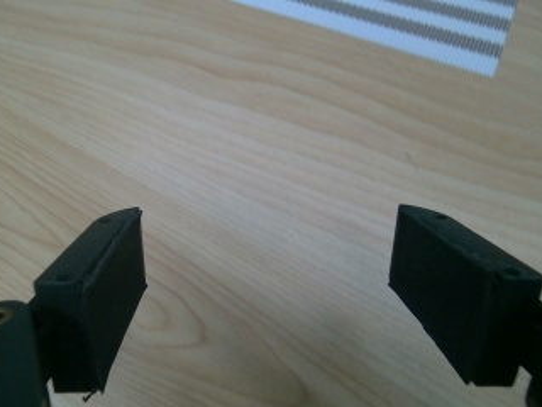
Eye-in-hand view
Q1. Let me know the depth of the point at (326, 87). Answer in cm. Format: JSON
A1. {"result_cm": 17.9}

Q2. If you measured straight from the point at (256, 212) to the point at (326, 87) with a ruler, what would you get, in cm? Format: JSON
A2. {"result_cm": 7.6}

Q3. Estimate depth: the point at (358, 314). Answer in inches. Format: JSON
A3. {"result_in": 5.0}

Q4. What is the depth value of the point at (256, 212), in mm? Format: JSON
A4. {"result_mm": 144}

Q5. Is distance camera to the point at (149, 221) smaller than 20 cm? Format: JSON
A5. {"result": true}

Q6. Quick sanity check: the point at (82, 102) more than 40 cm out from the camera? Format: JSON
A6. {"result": false}

